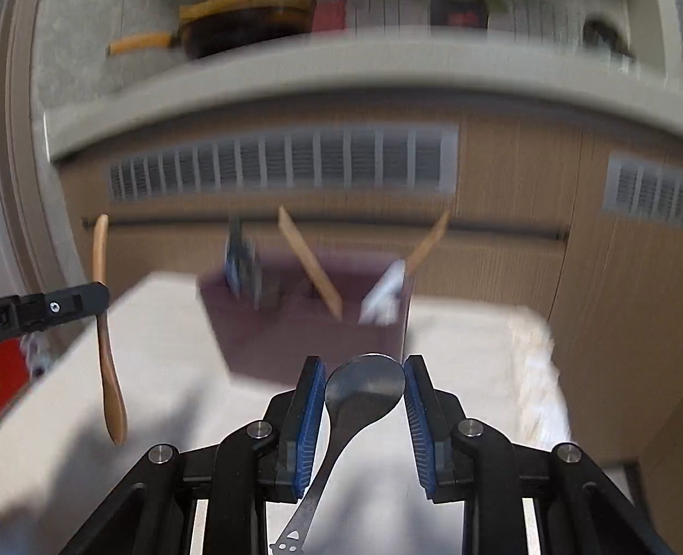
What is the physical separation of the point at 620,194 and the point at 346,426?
41.3 cm

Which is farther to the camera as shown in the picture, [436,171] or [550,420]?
[436,171]

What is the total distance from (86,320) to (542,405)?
89.7cm

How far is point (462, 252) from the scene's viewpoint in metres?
0.390

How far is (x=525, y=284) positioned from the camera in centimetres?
38.2

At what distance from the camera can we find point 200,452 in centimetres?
7.6

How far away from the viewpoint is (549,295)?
0.379m

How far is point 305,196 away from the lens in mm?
412

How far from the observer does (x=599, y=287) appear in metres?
0.351

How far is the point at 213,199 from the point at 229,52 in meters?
0.353

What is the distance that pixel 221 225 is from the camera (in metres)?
0.469

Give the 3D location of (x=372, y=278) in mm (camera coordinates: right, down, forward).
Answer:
(29, 1, 306)

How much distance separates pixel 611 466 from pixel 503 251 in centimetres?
67.9

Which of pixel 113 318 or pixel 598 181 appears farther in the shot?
pixel 113 318

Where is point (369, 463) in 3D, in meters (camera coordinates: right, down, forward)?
(0.020, 0.145, 0.230)

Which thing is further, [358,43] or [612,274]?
[612,274]

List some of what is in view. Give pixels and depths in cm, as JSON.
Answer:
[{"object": "metal spoon", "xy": [363, 389], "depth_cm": 11.7}, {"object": "pale cloth", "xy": [160, 362], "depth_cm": 34.5}, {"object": "maroon utensil bin", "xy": [307, 329], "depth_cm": 25.9}, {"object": "yellow handle", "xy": [143, 44], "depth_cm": 51.7}]

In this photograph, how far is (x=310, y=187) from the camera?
15.91 inches
